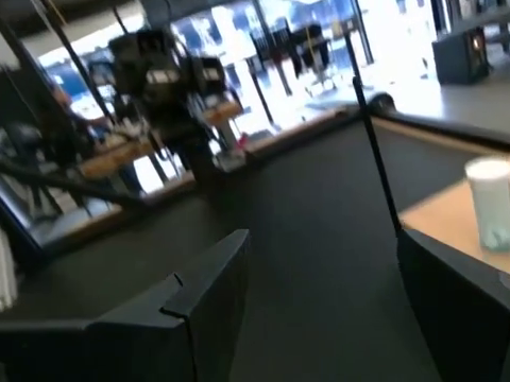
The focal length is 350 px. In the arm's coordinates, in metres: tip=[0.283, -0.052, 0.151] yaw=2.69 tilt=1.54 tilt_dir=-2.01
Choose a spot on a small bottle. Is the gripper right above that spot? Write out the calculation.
Small bottle: pixel (487, 170)
Where the gripper would land: below the picture
Offset right in the picture ≈ 0.094 m
Offset up in the picture ≈ 0.104 m
Picture right, in the arm's axes = (cos(yaw), sin(yaw)) = (cos(2.69), sin(2.69)) = (-0.900, 0.436)
Picture up, in the arm's axes = (-sin(yaw), cos(yaw)) = (-0.436, -0.900)
Move = offset right · picture right + offset up · picture up = 0.094 · (-0.900, 0.436) + 0.104 · (-0.436, -0.900) = (-0.130, -0.053) m
New position = tip + move = (0.283, -0.052) + (-0.130, -0.053) = (0.153, -0.105) m
Length of the move = √((-0.130)² + (-0.053)²) = 0.140 m
Lined up (within 0.02 m)? 0.140 ≥ 0.02, so no
